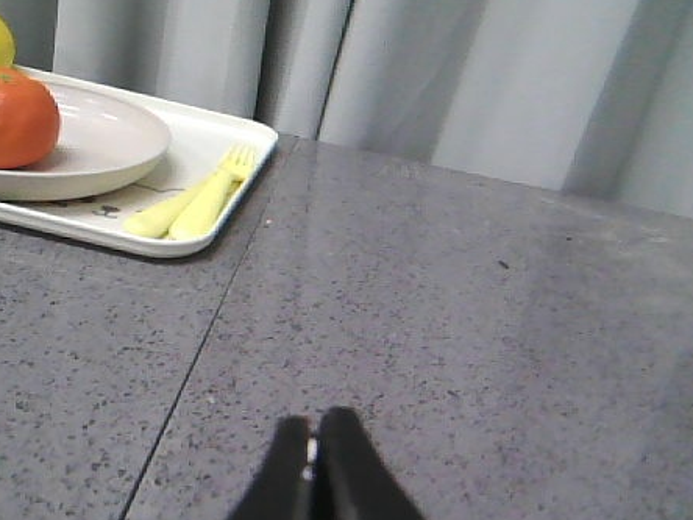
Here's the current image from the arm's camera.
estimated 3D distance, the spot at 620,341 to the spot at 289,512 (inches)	16
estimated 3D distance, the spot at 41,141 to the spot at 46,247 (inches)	4
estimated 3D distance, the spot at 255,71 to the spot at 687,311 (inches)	16
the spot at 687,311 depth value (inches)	20
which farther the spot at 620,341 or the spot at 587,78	spot at 587,78
